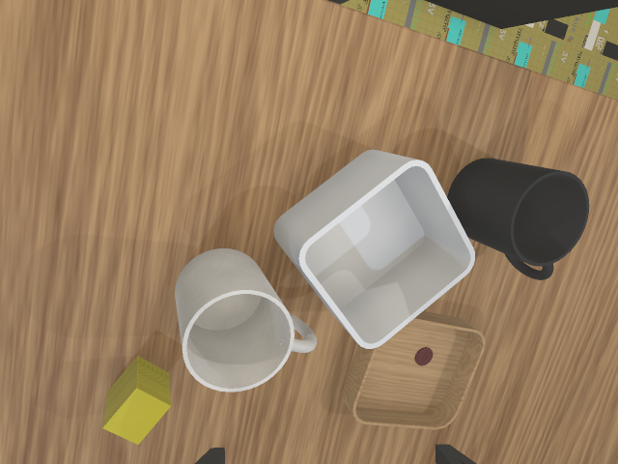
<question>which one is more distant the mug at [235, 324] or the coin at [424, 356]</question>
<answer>the coin</answer>
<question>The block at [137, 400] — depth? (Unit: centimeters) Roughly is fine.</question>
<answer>37 centimeters</answer>
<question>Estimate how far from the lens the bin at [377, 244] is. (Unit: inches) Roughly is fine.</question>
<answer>18 inches</answer>
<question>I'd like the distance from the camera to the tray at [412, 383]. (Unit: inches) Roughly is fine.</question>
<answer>20 inches</answer>
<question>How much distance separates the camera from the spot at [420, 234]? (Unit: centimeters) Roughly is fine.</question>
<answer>47 centimeters</answer>
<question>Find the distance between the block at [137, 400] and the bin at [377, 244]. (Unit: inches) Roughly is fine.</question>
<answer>10 inches</answer>
